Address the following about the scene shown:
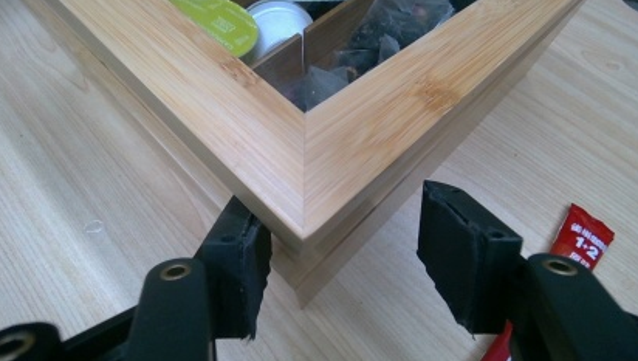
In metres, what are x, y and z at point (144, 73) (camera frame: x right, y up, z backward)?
(-0.045, 0.028, -0.088)

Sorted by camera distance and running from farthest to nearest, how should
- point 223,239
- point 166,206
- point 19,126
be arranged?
point 19,126 > point 166,206 > point 223,239

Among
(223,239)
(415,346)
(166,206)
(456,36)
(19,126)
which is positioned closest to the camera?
(223,239)

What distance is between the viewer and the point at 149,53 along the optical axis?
0.091 meters

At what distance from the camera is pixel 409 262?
0.605ft

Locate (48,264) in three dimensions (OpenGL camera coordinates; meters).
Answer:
(-0.145, -0.045, -0.178)

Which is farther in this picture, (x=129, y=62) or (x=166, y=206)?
(x=166, y=206)

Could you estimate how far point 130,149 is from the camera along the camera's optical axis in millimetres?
209

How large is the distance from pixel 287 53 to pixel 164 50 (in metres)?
0.070

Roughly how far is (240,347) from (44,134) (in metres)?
0.183

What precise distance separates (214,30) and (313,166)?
4.53 inches

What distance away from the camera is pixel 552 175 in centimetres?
20.9

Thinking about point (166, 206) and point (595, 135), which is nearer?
point (166, 206)

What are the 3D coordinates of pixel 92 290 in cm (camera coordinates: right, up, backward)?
(-11.8, -5.7, -17.3)

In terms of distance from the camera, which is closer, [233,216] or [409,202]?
[233,216]

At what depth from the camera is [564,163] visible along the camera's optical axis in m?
0.214

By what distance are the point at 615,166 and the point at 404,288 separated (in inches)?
6.38

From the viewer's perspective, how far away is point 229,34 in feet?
0.522

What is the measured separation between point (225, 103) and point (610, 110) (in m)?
0.272

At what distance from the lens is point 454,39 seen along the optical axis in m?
0.110

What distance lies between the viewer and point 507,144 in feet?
0.718

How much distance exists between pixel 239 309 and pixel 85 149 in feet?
0.634

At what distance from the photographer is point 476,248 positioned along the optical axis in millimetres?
71
